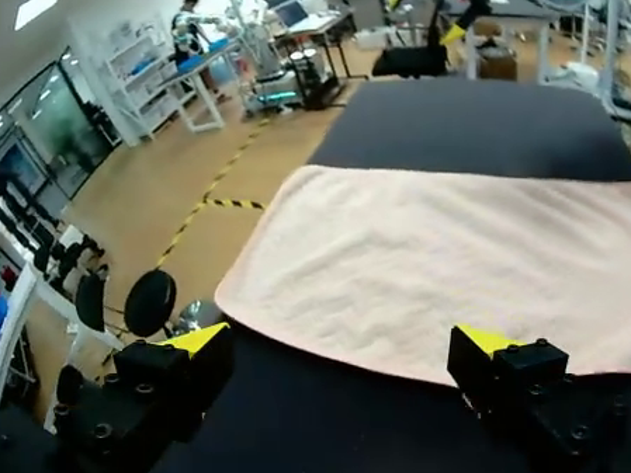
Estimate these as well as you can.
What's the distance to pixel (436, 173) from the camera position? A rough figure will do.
45 centimeters

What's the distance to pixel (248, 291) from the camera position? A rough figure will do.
41 centimeters

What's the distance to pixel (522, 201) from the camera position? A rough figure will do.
36 centimeters

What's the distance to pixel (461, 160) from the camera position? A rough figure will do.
45 centimeters

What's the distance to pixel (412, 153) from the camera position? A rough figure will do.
50 centimeters

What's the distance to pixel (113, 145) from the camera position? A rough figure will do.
349 centimeters

